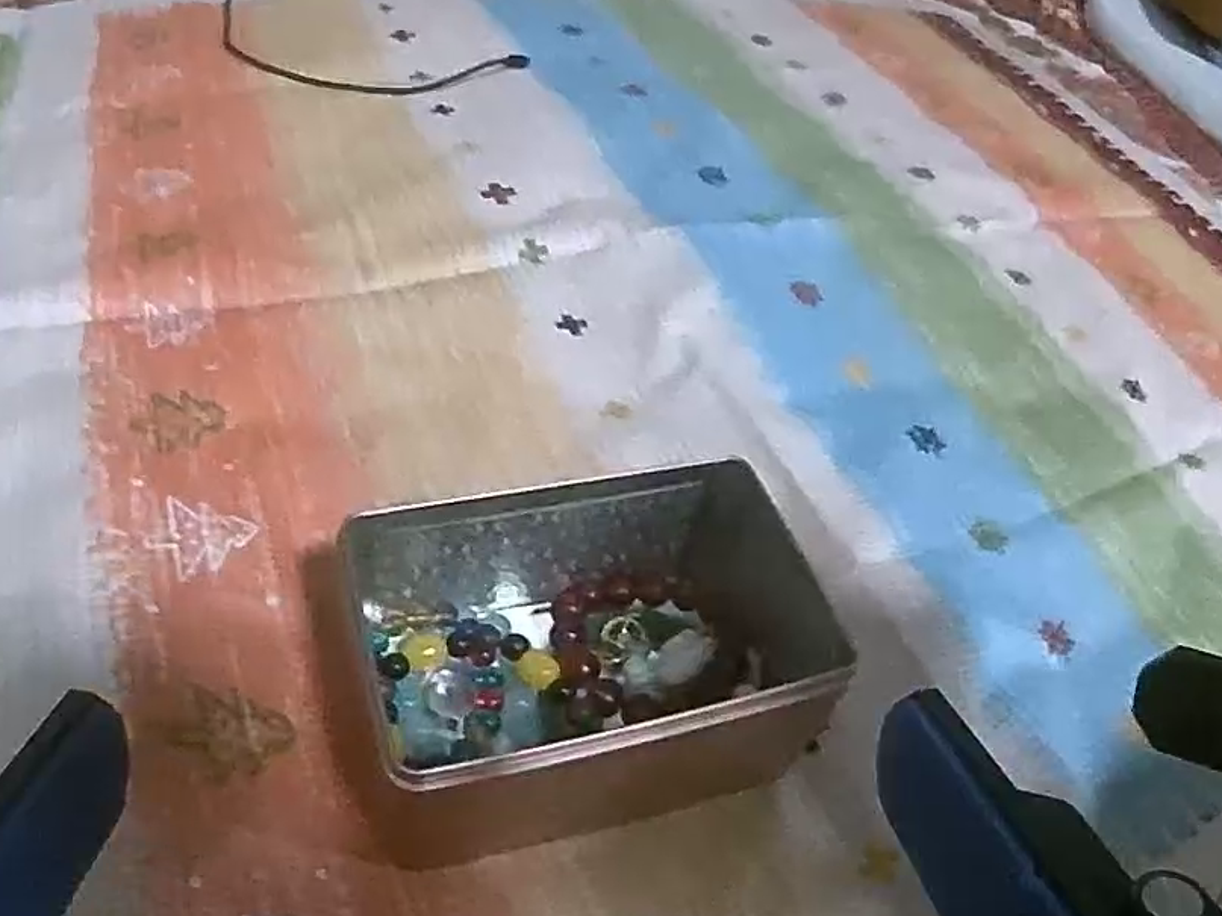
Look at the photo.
Question: To reach the rectangular metal tin located at (766, 727), which vertical direction in the picture must the striped cloth located at (214, 292) travel?
Answer: down

Question: Moving the rectangular metal tin located at (766, 727) toward the striped cloth located at (214, 292): is that a move to the left or to the right in this view?
Answer: left

Question: Is the width of the rectangular metal tin located at (766, 727) too great for fingers that open to 7.8 inches? Return a boolean.
Answer: false

Question: Is the striped cloth located at (214, 292) closer to the camera or farther from it than the rectangular metal tin located at (766, 727)?
Answer: farther

